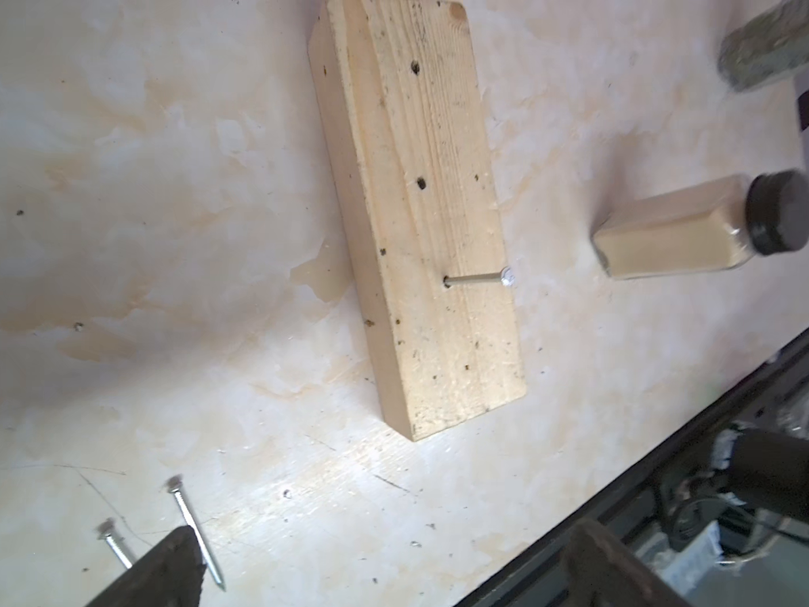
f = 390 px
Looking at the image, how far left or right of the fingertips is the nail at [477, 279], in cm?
4.5 right
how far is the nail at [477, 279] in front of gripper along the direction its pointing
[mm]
105
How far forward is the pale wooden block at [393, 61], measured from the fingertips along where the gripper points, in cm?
15.8
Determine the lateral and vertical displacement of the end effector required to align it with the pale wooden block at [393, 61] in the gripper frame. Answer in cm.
0.6 right; 11.2 up
